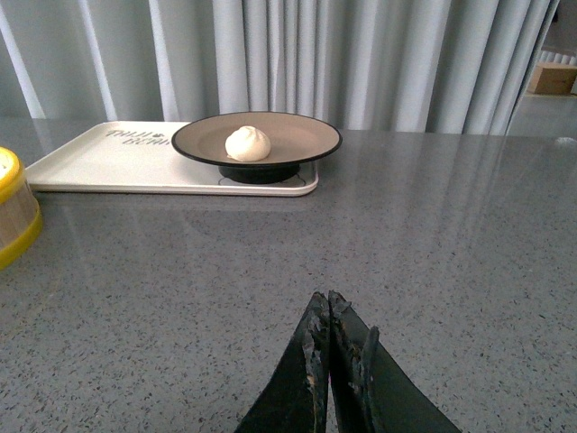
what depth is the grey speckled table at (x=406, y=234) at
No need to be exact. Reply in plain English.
Approximately 375 millimeters.

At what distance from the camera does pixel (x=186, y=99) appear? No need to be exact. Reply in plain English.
686 millimeters from the camera.

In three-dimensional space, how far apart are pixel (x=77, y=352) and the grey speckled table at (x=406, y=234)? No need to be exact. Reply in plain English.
It comes to 306 millimeters.

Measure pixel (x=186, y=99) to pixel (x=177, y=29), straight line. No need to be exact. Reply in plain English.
Straight line: 121 millimeters.

